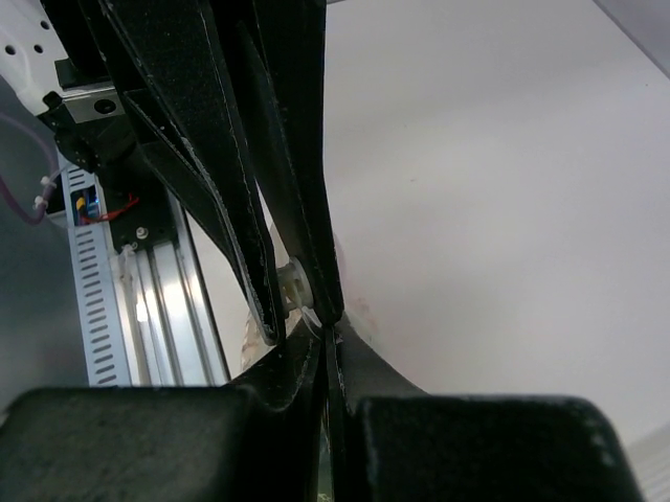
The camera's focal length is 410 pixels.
If you stretched a string from the surface at (77, 321) straight to the surface at (38, 370), how long would it be in m? Number only. Answer: 0.057
Who's closer to the camera, the surface at (20, 454) or the surface at (77, 321)? Answer: surface at (20, 454)
Give me the depth of the surface at (571, 300). Give it in m. Number only. Answer: 0.447
What distance is the surface at (292, 158) from the camera at in m? Number only. Answer: 0.093
How far off is the surface at (201, 196) from whoever took this picture in m? Number only. Answer: 0.123
